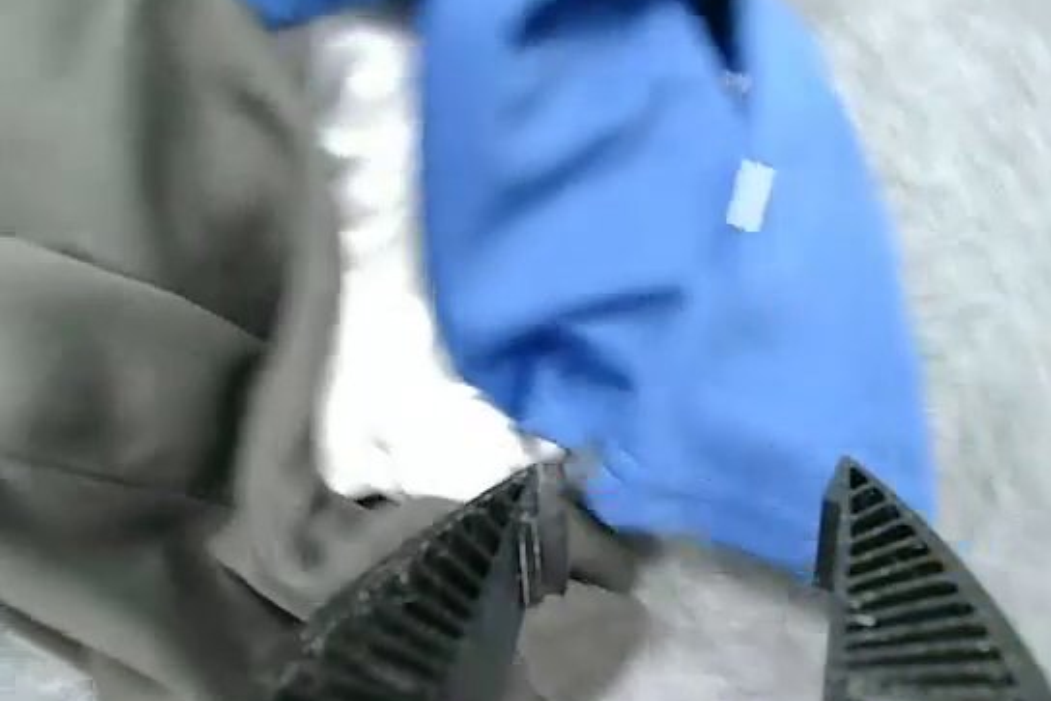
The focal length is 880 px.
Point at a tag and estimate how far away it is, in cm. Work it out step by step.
Pixel: (754, 182)
Edges: (742, 230), (759, 163)
Size in the image = √((759 - 742)² + (230 - 163)²) = 69 px
Real size ≈ 1.8 cm
Distance = focal length × real size / size in the image = 880 × 1.8 / 69 = 23.0 cm
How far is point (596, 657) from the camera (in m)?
0.220
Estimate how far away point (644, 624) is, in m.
0.221
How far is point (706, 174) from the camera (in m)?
0.220
